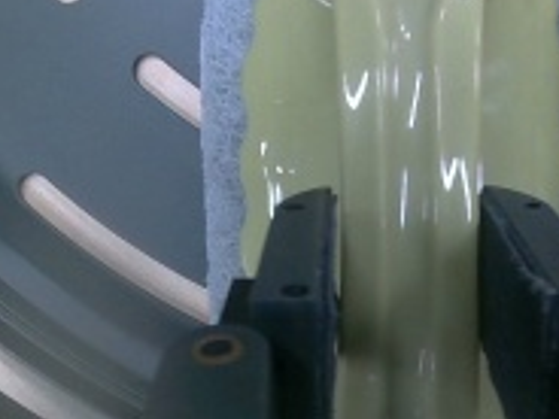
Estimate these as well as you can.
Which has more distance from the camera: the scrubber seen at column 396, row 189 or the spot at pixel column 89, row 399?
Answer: spot at pixel column 89, row 399
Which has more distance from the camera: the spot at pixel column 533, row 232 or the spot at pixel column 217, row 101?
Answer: spot at pixel column 217, row 101
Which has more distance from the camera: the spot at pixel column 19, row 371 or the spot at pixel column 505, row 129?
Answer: spot at pixel column 19, row 371
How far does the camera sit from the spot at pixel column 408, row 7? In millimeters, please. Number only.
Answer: 94
